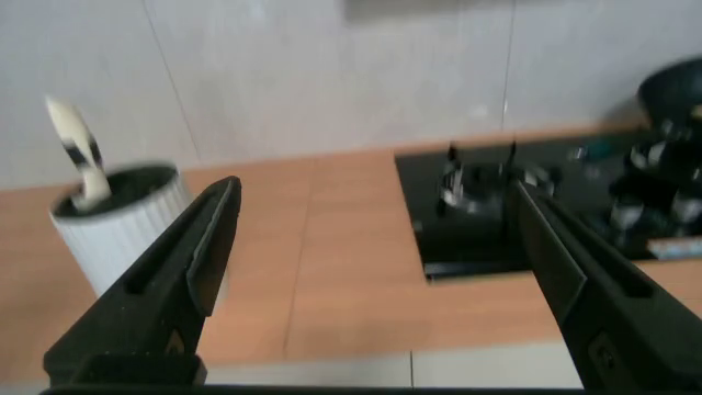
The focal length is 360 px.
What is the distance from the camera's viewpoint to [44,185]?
94.4 centimetres

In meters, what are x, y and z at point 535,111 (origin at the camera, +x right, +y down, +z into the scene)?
(0.466, -0.209, 0.892)

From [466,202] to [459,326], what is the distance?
0.826ft

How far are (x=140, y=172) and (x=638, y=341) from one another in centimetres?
52.0

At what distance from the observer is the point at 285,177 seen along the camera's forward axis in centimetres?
79.7

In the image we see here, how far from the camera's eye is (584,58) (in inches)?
32.45

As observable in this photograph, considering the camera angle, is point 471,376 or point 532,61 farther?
point 532,61

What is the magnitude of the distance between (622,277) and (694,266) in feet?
1.872

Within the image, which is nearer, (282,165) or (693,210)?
(693,210)

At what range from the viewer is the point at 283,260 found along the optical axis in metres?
0.579

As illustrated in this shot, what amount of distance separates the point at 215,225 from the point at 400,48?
797 mm

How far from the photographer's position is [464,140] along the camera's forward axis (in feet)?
2.940

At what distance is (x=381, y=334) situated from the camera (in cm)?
45.2

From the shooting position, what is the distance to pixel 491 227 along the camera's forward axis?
58.0 centimetres

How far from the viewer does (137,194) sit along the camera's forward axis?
0.425m

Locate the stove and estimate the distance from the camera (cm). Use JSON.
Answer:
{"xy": [495, 214], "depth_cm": 60.3}

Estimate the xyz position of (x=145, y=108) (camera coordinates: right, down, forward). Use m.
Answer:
(-0.497, -0.212, 0.868)

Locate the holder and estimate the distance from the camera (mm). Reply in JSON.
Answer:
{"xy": [115, 229], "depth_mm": 398}

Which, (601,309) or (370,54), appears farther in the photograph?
(370,54)
